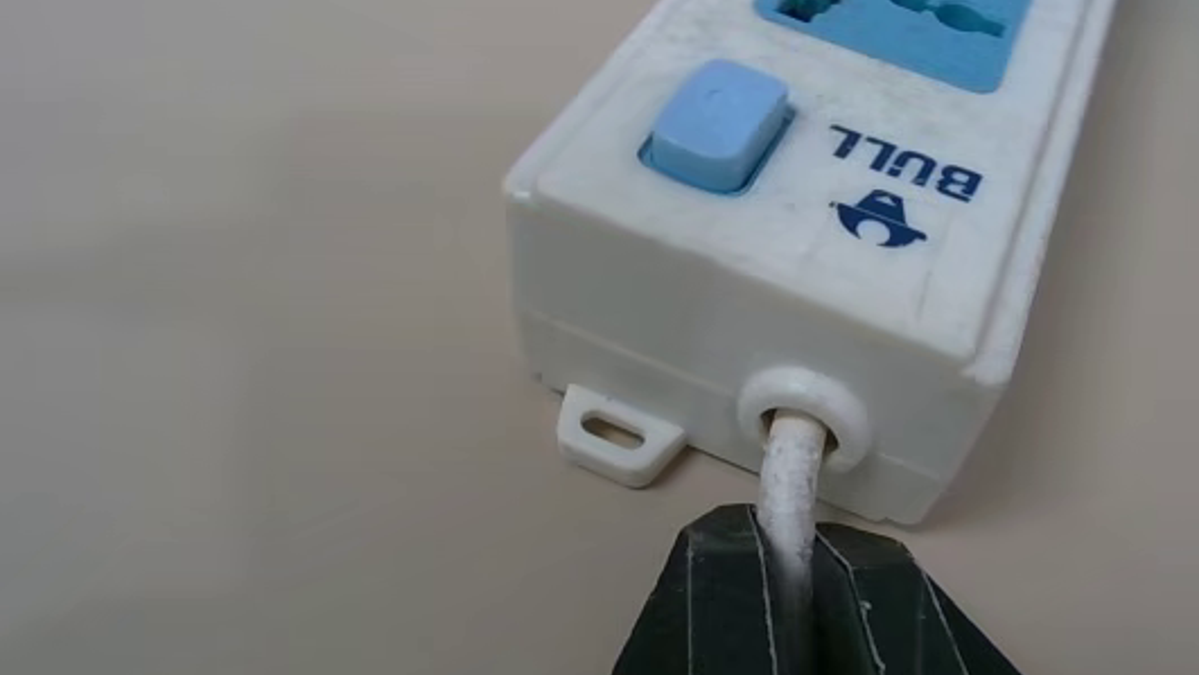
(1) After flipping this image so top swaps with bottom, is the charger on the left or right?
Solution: Right.
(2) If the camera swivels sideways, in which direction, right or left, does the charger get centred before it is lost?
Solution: Right.
